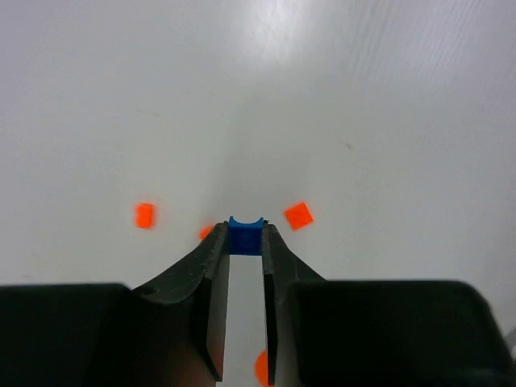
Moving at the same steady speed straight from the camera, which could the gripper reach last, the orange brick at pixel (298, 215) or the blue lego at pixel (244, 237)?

the orange brick

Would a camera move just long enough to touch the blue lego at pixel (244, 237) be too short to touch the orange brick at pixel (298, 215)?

yes

